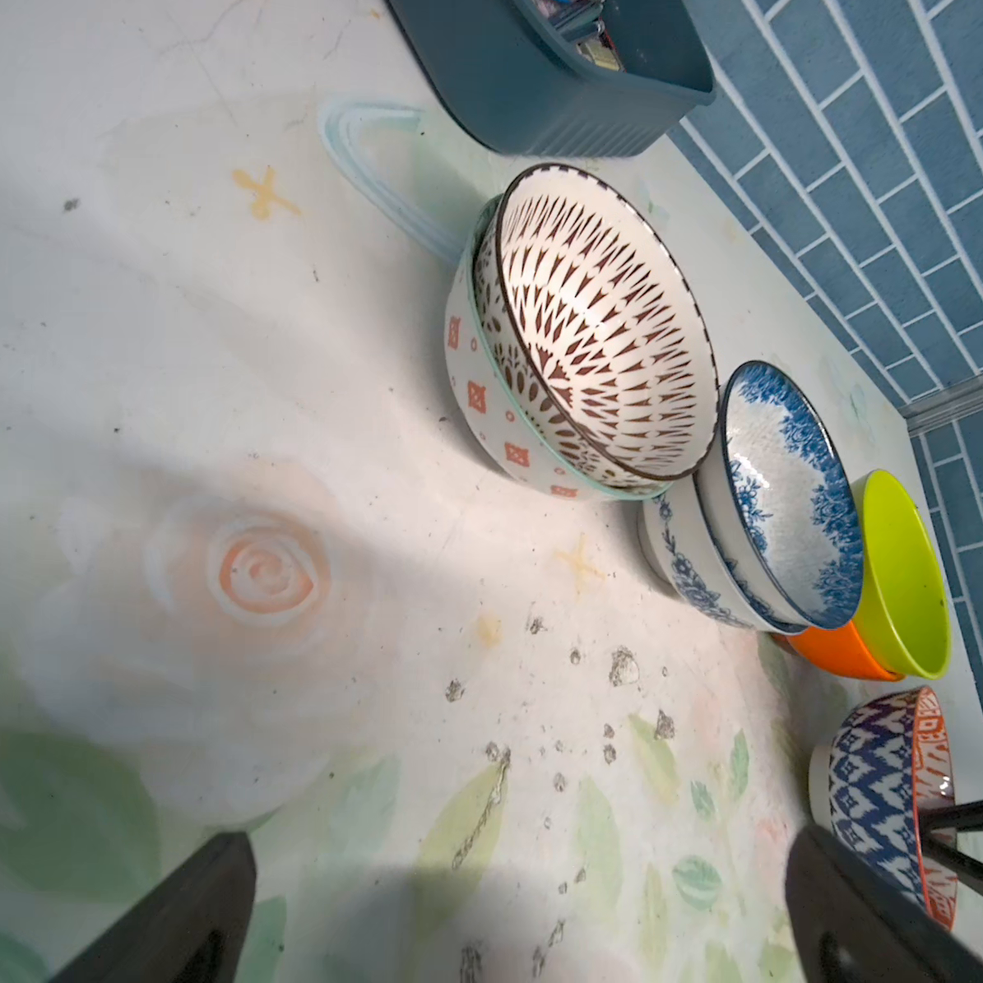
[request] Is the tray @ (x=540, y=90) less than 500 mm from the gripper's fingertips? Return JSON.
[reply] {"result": true}
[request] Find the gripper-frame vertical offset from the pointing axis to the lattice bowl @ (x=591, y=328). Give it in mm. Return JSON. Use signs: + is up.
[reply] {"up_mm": 47}
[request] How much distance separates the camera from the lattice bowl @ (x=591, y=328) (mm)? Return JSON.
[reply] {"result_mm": 255}
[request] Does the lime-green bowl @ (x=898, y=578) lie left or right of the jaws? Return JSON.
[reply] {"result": "right"}
